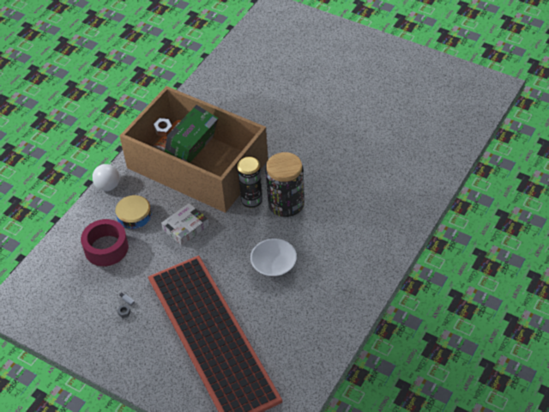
Prompt: How far is the can seen at x=133, y=212 from where the picture was taken? A rough figure will do.
Response: Roughly 2.5 meters from the viewpoint.

Prompt: what depth is the box seen at x=185, y=224 at
A rough figure will do.
Response: It's roughly 2.5 meters from the lens.

Prompt: what depth is the spot at pixel x=426, y=305 at
A rough figure will do.
Response: The spot at pixel x=426, y=305 sits about 3.2 meters away.

Prompt: How far is the spot at pixel x=146, y=95 from me, looking through this camera? A rough figure will do.
Response: The spot at pixel x=146, y=95 sits about 3.8 meters away.

Prompt: Give me the range from the camera to the spot at pixel x=465, y=302. A rough figure will do.
Response: About 3.2 meters from the camera.

Prompt: Depth estimate for the spot at pixel x=279, y=318, please. A rough figure will do.
Response: Around 2.3 meters.

Prompt: Camera distance of the spot at pixel x=203, y=358? A rough figure will do.
Response: Estimated at 2.3 meters.

Prompt: From where this photo was taken, how far away is the spot at pixel x=333, y=184? A rough figure will do.
Response: It's roughly 2.6 meters from the lens.

